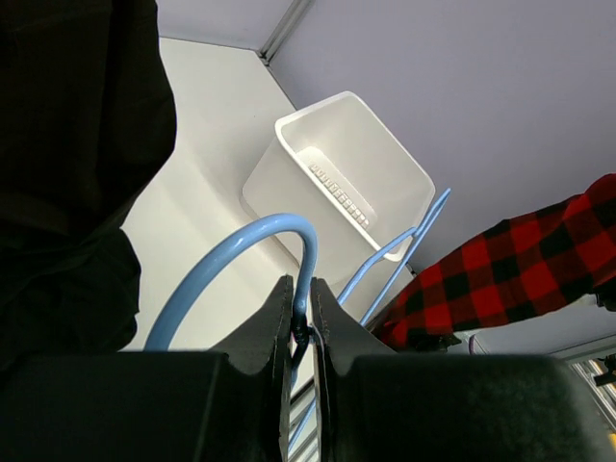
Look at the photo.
Question: Say which is more distant from the camera: pixel (218, 223) or pixel (419, 49).
1. pixel (419, 49)
2. pixel (218, 223)
Answer: 1

Question: the depth at pixel (199, 221)?
1. 109.7 cm
2. 391.5 cm
3. 207.2 cm
4. 58.0 cm
Answer: 4

Question: Estimate the distance from the camera to pixel (537, 255).
1. 26.7 cm
2. 13.8 cm
3. 100.5 cm
4. 51.8 cm
Answer: 4

